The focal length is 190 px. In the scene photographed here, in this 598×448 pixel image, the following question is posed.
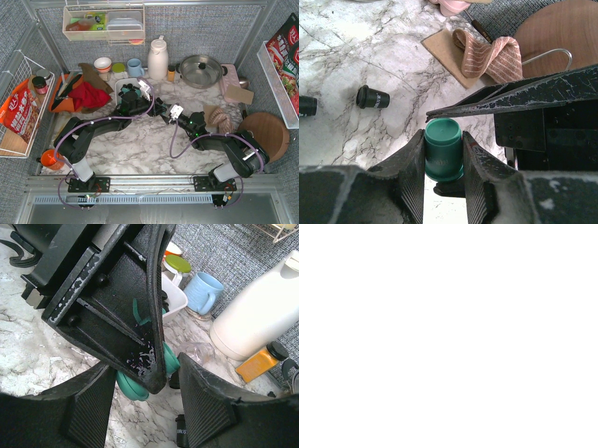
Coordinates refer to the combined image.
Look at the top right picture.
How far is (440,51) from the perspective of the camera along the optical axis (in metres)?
0.43

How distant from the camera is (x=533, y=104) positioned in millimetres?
126

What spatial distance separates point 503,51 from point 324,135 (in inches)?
14.85

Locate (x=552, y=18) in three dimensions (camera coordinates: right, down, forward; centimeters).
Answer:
(24.8, -22.4, 44.4)

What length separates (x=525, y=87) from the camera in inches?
5.05

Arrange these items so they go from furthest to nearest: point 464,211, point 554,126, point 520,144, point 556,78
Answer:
1. point 464,211
2. point 520,144
3. point 554,126
4. point 556,78

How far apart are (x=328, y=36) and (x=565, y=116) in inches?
14.33

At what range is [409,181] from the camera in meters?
0.08

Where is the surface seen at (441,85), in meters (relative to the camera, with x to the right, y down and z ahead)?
(-0.015, -0.056, 0.397)

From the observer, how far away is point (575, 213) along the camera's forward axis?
30 millimetres

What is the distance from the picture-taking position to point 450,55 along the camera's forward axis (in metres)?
0.44

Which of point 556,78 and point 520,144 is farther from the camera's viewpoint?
point 520,144

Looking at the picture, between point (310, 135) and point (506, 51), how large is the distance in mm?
395

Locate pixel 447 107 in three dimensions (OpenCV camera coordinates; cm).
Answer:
(-0.1, -0.3, 14.2)

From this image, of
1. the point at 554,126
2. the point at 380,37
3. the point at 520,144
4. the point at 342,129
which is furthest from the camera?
the point at 380,37

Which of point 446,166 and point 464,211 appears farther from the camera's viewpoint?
point 464,211

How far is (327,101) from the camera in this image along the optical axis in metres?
0.27

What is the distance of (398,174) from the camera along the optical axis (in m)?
0.07

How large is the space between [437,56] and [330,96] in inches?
9.10

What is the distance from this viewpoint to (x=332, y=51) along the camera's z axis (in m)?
0.31

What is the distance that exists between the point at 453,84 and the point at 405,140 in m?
0.17

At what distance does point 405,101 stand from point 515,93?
241 mm

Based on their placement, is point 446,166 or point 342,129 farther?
point 342,129
